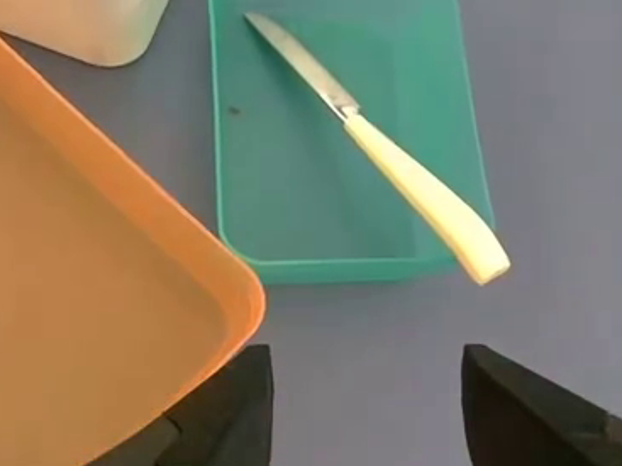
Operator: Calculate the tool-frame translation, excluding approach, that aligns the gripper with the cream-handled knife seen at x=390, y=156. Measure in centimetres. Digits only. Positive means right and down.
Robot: (2.7, -2.2)
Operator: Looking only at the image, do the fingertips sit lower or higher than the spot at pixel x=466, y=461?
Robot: higher
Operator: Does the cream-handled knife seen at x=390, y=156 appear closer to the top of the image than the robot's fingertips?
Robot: yes
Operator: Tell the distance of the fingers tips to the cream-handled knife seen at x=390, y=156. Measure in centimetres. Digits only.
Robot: 17.5
